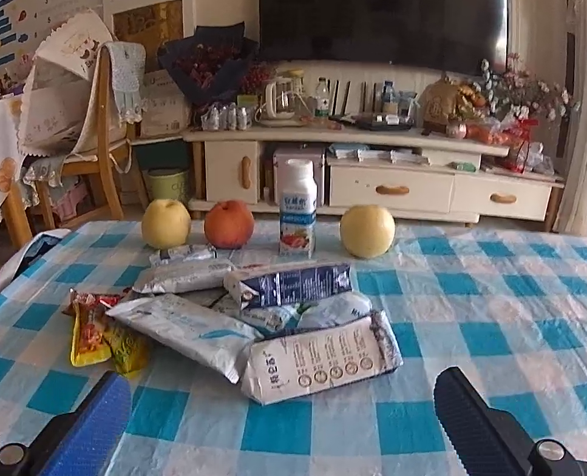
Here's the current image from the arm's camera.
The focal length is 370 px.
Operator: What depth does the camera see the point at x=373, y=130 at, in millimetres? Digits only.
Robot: 1561
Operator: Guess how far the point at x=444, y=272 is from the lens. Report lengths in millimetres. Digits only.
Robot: 497
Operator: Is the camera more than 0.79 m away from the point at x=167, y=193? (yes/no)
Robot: yes
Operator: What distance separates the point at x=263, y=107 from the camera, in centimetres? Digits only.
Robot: 161.3
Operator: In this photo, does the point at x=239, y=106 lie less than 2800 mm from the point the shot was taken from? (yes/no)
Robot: yes
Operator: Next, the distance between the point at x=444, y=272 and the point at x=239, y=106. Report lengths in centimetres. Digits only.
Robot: 139.2
